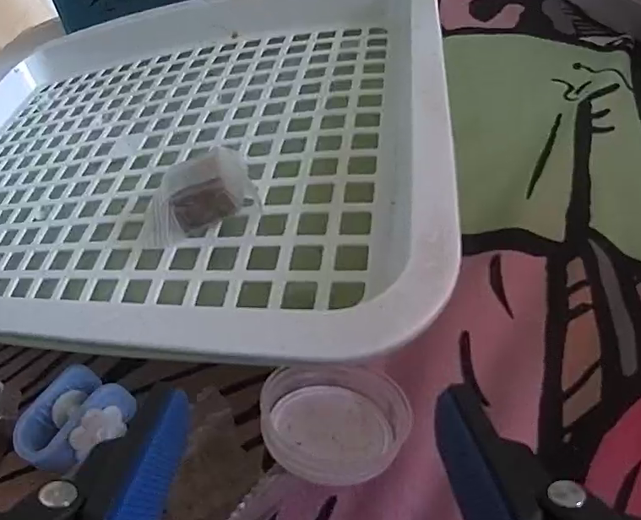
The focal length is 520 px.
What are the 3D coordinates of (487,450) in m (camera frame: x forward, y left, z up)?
(0.087, -0.031, -0.035)

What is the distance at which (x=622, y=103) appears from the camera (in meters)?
0.214

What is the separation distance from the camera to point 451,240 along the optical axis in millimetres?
141

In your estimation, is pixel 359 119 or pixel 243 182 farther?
pixel 359 119

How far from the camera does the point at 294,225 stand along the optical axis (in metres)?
0.190

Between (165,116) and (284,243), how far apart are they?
128 mm

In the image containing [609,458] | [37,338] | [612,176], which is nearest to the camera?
[609,458]

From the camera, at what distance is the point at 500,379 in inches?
5.78

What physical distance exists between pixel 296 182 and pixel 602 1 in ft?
0.744

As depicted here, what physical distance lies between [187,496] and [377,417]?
60 millimetres

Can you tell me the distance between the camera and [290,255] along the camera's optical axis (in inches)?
7.15

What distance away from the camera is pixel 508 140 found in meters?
0.212

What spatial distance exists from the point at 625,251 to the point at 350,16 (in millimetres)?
213

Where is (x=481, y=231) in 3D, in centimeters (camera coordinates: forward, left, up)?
(18.2, -5.9, 1.0)

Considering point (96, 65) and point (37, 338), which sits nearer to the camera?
point (37, 338)

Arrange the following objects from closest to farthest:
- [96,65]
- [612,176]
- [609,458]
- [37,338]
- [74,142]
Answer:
[609,458] < [37,338] < [612,176] < [74,142] < [96,65]

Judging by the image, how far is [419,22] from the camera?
0.229 metres

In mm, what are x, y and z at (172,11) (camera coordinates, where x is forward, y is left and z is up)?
(309, 98, 166)

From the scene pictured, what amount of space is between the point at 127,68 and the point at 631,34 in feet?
1.070

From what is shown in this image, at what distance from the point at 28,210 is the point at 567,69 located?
29.4cm

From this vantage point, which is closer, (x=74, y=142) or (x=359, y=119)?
(x=359, y=119)

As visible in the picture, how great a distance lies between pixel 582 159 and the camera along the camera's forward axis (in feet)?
0.641

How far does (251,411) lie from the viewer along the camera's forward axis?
0.157 meters
